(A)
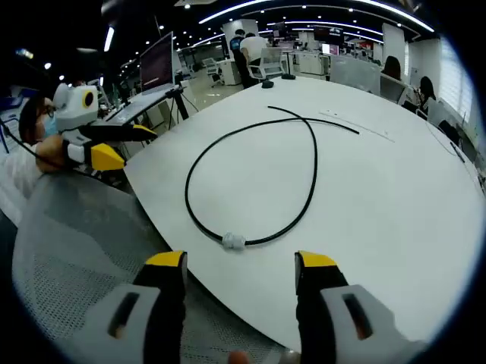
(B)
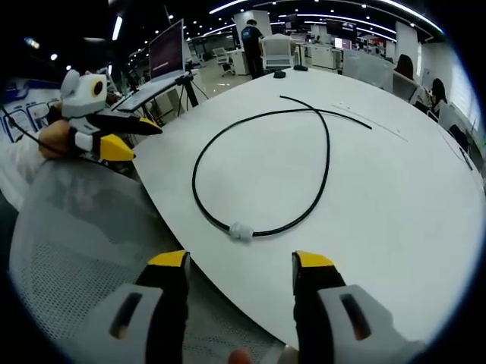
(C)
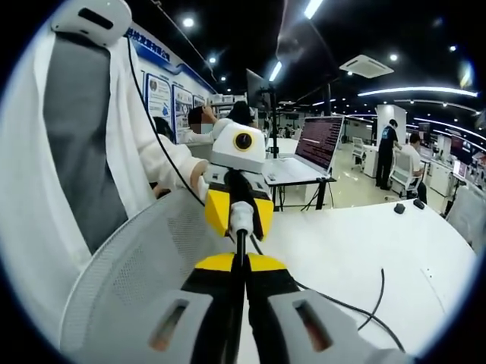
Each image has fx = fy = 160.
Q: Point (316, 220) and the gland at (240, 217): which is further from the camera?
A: Point (316, 220) is further away.
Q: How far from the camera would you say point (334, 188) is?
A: That's 101.8in.
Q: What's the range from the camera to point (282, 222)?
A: Depth: 22.0in.
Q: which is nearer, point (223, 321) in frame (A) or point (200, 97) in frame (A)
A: Point (223, 321) in frame (A) is closest.
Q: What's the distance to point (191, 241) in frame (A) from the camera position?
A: Maybe 9.4in.
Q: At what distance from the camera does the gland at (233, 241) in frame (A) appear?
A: Around 8.5in.
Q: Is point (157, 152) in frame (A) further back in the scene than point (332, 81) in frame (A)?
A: no
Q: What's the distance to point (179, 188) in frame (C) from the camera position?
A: Roughly 12.2in from the viewpoint.
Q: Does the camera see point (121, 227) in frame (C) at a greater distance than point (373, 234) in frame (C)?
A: no
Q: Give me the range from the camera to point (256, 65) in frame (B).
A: Roughly 105.6in.
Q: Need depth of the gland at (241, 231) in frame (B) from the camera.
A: Estimated at 8.3in.
